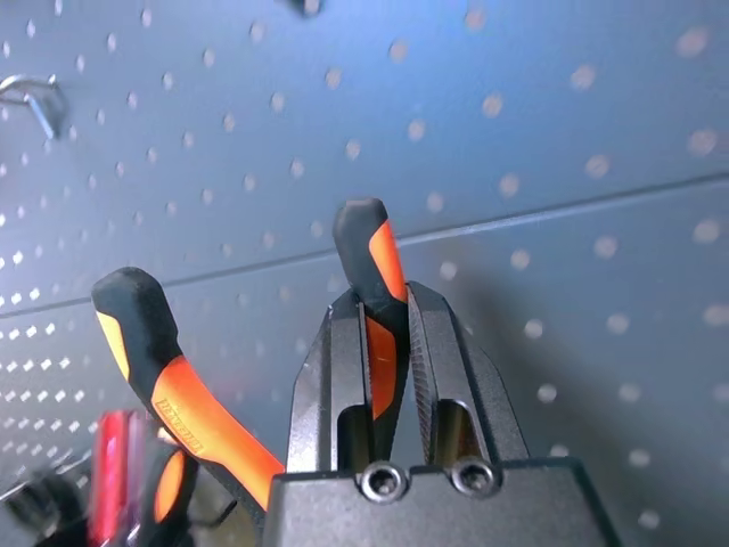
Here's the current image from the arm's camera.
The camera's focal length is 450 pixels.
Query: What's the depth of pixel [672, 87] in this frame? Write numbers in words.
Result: one hundred thirteen millimetres
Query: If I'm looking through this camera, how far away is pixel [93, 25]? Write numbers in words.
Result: one hundred ninety-one millimetres
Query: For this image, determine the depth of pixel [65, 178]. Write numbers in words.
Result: two hundred twenty-nine millimetres
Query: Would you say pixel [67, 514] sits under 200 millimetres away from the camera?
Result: no
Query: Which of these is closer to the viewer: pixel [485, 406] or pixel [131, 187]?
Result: pixel [485, 406]
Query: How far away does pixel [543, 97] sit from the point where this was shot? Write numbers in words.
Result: one hundred twenty-six millimetres
